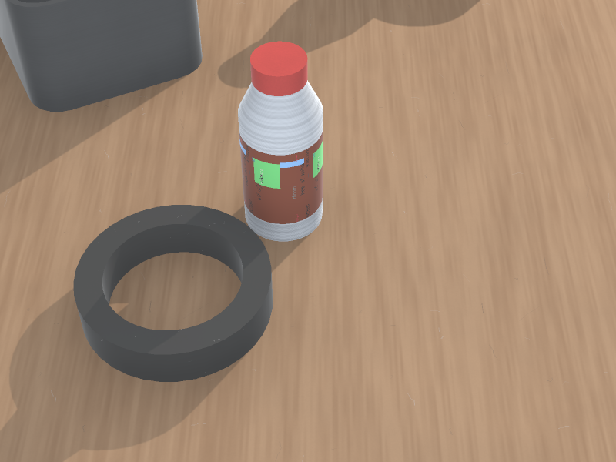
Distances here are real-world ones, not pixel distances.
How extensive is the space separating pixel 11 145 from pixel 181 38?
0.435 feet

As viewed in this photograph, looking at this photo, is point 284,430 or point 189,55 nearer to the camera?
point 284,430

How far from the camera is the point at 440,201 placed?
62.0 cm

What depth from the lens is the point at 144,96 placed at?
69.0 centimetres

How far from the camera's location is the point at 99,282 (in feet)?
1.789

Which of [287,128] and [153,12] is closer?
[287,128]

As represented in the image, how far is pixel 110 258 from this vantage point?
0.559 meters

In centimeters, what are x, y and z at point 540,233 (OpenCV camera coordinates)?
(13.8, 0.2, 60.2)

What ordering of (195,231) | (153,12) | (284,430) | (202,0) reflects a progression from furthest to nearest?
(202,0) → (153,12) → (195,231) → (284,430)

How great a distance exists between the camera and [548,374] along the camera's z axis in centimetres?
53.2

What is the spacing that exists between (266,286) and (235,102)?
186 mm

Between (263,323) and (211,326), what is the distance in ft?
0.113

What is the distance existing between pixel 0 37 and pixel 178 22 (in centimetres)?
15.2

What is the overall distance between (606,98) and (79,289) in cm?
37.5

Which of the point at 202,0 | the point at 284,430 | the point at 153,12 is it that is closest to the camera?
the point at 284,430

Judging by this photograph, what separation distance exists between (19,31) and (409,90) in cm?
25.8

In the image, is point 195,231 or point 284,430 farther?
point 195,231

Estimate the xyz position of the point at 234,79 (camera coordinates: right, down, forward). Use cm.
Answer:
(-5.1, -10.5, 70.3)

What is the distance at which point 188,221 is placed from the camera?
1.891 feet

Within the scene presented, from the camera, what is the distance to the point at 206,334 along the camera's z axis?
0.521 m

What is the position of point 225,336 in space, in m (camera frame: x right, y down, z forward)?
(-0.042, 0.054, 0.521)

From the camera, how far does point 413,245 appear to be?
0.596m

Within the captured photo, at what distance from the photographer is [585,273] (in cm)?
58.0
